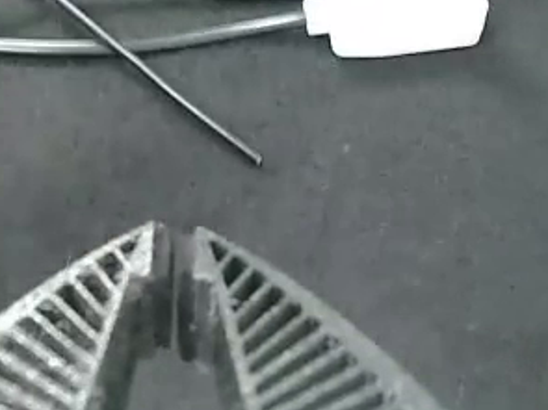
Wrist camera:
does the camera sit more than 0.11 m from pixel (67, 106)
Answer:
yep
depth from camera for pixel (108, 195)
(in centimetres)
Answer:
25.2 cm
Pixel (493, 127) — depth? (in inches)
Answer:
10.2 in
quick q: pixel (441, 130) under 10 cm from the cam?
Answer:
nope
